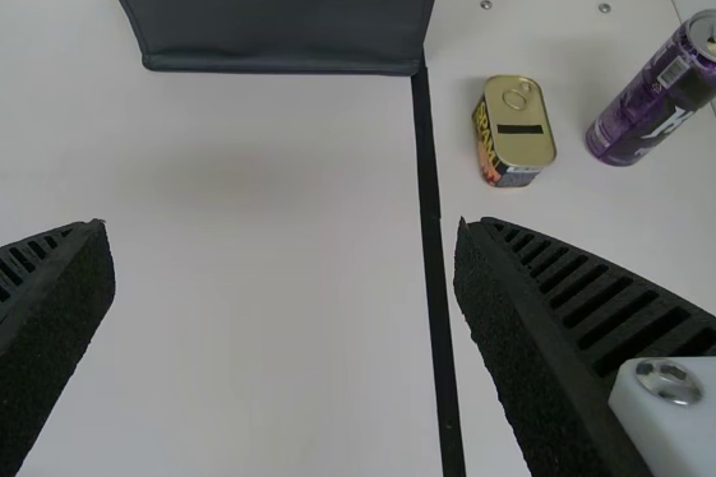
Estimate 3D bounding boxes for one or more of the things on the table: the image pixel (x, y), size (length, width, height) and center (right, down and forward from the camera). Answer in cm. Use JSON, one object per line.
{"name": "rectangular gold tin can", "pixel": [512, 126], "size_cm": [10.5, 6.1, 4.9], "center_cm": [14.6, -10.0, 49.4]}

